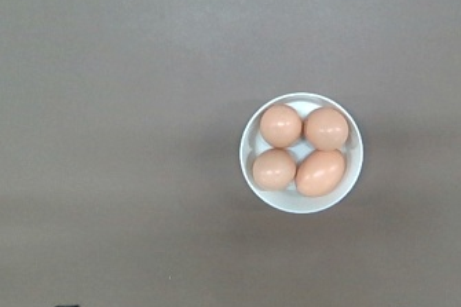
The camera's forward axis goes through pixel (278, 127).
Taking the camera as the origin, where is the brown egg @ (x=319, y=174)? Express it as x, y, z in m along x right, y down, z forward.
0.040, 0.045, 0.512

